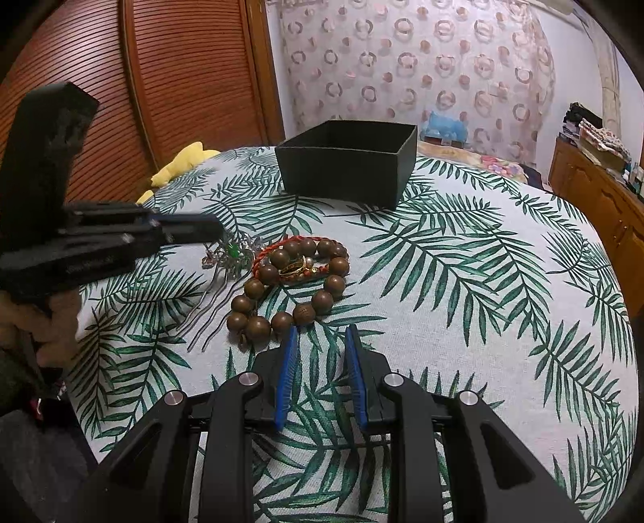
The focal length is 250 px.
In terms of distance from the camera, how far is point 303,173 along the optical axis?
9.51 inches

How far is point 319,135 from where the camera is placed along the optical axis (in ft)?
0.96

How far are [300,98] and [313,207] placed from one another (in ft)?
7.47

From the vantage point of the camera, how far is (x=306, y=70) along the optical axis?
1673 mm

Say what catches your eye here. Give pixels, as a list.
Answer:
- wooden bead bracelet (290, 290)

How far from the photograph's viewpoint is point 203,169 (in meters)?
0.41

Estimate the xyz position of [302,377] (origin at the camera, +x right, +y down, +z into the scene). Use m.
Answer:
(-0.010, 0.057, 0.126)

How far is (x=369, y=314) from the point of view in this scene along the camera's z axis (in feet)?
0.49

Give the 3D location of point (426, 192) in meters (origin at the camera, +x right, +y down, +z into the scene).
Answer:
(0.115, -0.087, 0.244)

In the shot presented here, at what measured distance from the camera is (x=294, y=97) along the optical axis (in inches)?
75.61

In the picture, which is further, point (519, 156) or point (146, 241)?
point (519, 156)

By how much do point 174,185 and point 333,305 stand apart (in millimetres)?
389

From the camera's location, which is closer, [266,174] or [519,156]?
[266,174]

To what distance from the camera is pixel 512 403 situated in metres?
0.09

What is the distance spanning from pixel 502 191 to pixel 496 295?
0.18 m

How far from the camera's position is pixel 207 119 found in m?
0.92

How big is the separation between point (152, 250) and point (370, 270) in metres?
0.14
